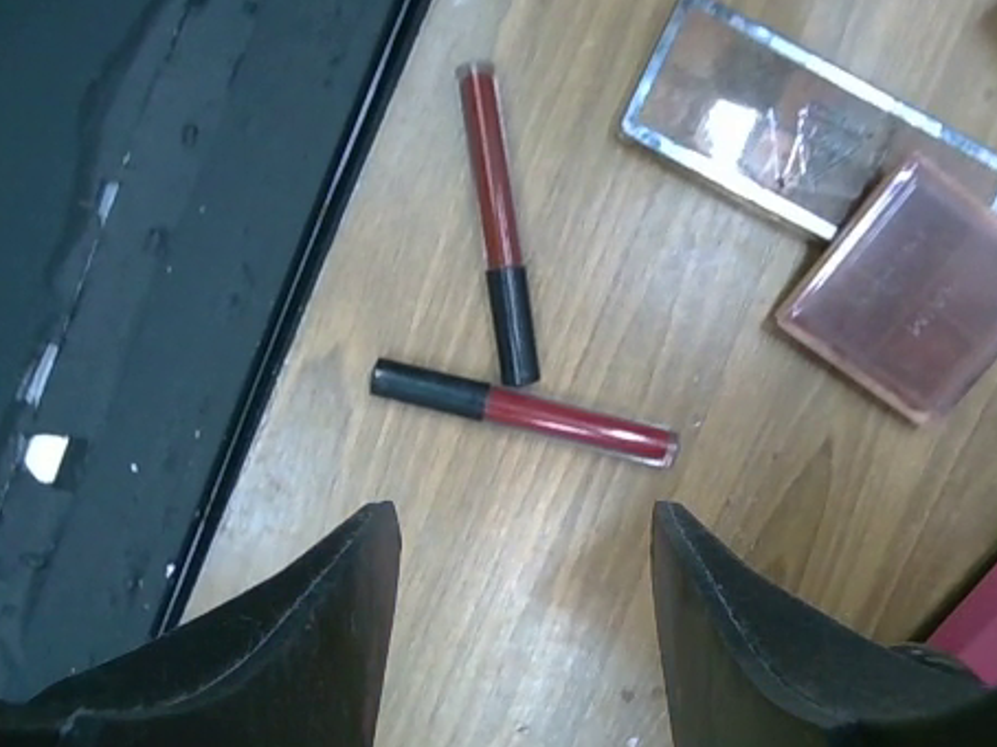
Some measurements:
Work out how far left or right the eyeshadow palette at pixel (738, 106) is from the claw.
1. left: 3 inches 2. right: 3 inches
2.
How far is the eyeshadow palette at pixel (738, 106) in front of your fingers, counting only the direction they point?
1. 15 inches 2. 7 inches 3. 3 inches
2.
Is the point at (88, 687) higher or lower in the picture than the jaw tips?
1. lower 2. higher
1.
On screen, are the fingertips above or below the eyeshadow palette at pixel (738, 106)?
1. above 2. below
2.
